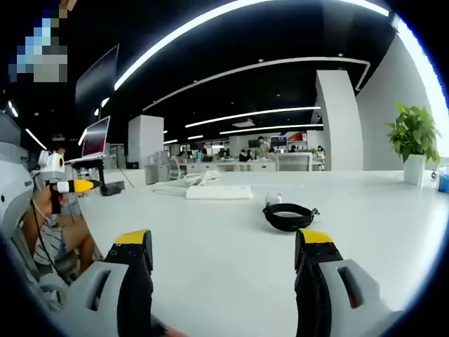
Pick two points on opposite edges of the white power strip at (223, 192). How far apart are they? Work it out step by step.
Real size ≈ 20.6 cm
Endpoints: (186, 192), (250, 192)
Size in pixels = 250 - 186 = 64 px
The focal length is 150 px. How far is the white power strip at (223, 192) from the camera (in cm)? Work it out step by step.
Distance from the camera = focal length · real size / size in pixels = 150 · 20.6 / 64 = 48.3 cm
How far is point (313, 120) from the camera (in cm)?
433.6
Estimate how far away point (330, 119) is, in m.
2.102
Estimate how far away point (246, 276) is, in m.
0.130
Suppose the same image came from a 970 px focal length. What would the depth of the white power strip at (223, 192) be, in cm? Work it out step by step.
Distance from the camera = focal length · real size / size in pixels = 970 · 20.6 / 64 = 312.2 cm
